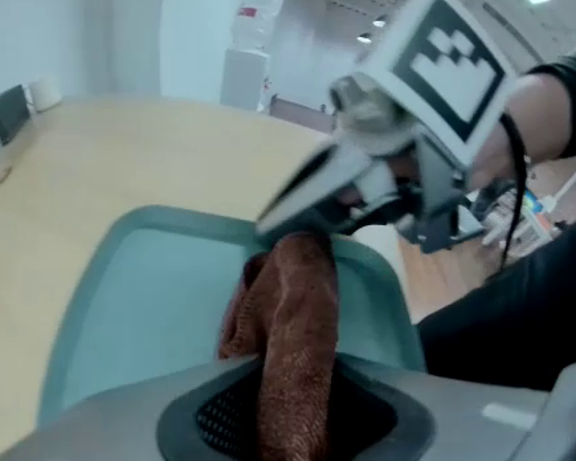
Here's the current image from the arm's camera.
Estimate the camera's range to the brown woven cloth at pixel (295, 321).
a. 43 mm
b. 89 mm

b. 89 mm

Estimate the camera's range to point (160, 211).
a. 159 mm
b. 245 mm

a. 159 mm

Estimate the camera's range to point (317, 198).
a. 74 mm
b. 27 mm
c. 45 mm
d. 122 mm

d. 122 mm

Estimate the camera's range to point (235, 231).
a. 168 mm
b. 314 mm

a. 168 mm

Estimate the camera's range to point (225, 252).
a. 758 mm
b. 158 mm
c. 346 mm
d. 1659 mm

b. 158 mm

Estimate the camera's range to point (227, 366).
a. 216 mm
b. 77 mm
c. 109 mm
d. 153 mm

b. 77 mm

